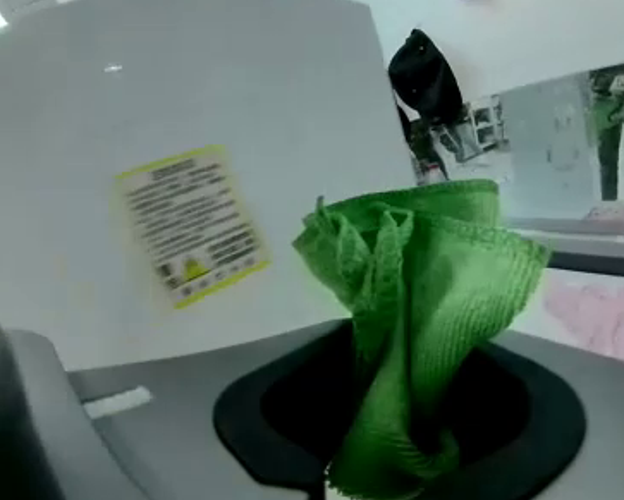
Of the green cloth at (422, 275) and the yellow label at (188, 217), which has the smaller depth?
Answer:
I'd say the green cloth.
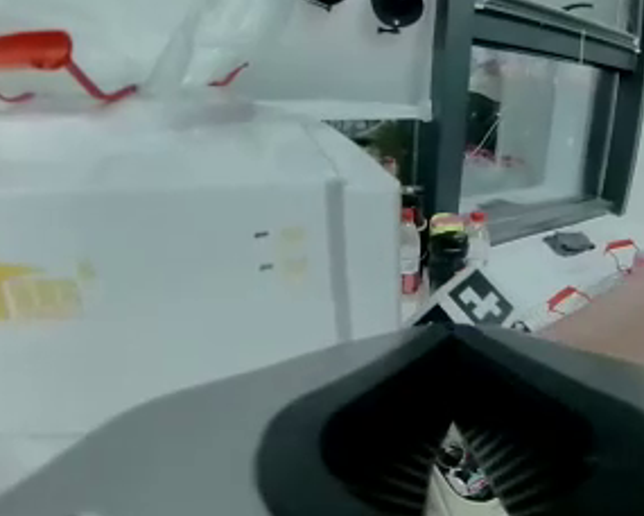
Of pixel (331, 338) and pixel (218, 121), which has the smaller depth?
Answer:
I'd say pixel (331, 338).
